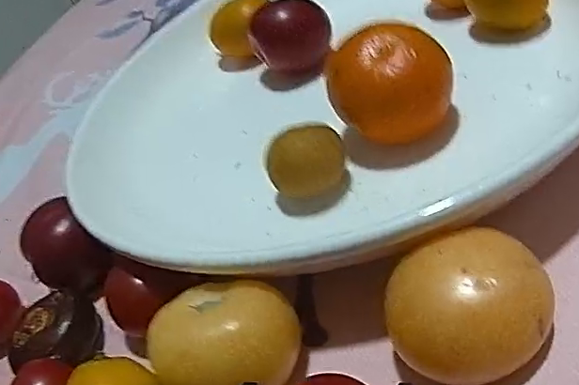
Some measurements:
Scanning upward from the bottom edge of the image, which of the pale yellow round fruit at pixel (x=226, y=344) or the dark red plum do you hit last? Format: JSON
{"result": "the dark red plum"}
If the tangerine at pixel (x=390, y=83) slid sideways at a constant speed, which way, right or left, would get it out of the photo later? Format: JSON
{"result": "left"}
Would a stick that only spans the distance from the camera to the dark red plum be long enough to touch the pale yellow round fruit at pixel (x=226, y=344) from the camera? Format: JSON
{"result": "yes"}
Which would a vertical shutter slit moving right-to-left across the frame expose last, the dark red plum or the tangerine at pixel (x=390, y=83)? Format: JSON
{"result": "the dark red plum"}
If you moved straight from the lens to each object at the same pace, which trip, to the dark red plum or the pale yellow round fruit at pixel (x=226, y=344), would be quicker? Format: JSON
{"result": "the pale yellow round fruit"}
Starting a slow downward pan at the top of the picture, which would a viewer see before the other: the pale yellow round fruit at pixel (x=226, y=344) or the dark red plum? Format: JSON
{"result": "the dark red plum"}
